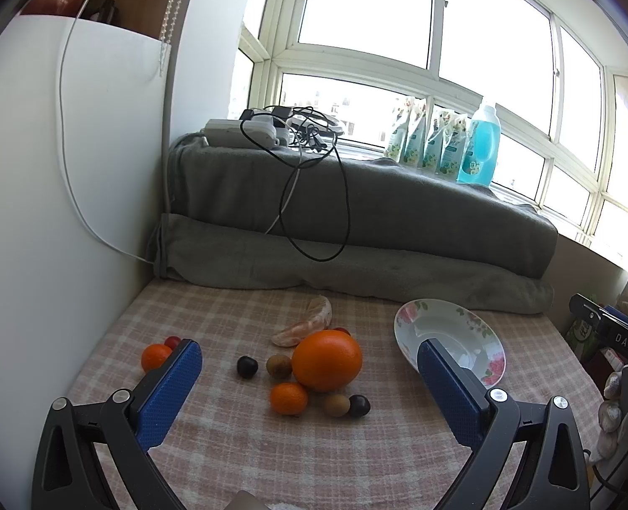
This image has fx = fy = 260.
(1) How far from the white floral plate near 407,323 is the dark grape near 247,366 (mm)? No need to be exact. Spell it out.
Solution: Two hundred twenty-two millimetres.
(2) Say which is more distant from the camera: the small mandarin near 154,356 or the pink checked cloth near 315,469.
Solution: The small mandarin.
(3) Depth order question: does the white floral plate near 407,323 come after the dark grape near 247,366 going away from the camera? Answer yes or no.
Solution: Yes.
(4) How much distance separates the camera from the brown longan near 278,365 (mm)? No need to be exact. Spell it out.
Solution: Two hundred fifty-five millimetres.
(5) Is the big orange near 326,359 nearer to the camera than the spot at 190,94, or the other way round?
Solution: The big orange near 326,359.
